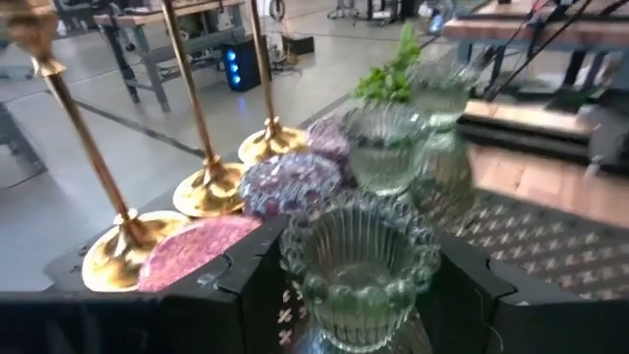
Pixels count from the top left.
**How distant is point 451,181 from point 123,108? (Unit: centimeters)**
Approx. 339.7 cm

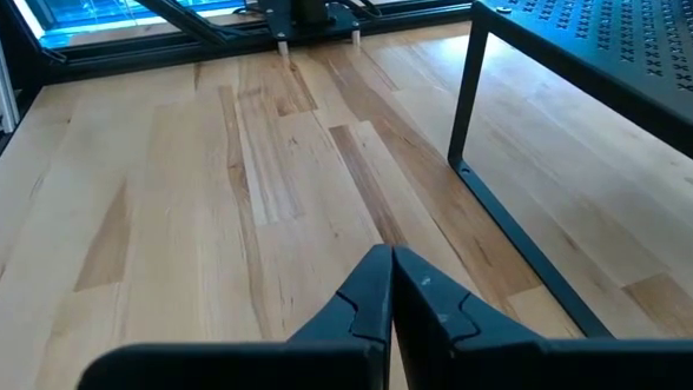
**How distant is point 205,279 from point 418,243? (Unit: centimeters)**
Approx. 15.1 cm

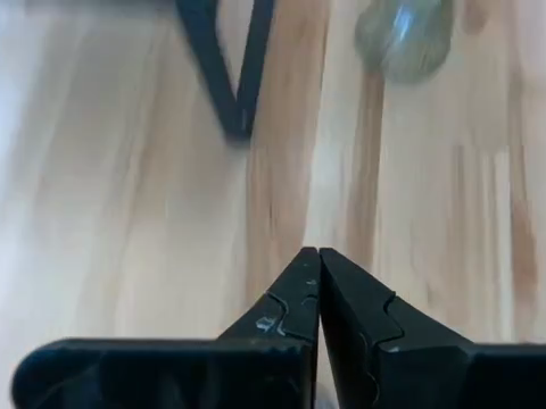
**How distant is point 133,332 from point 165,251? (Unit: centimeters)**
Approx. 5.1 cm

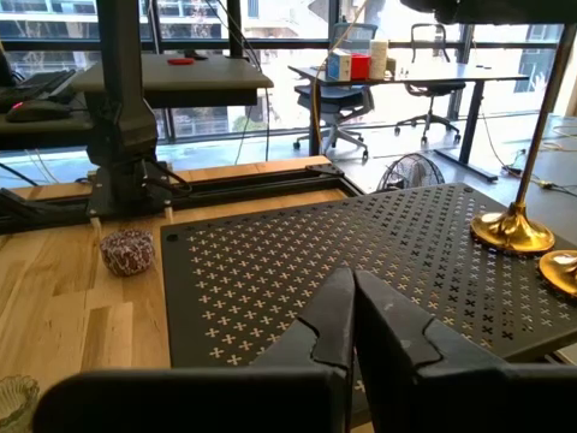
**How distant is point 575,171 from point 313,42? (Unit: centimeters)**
Approx. 249.5 cm

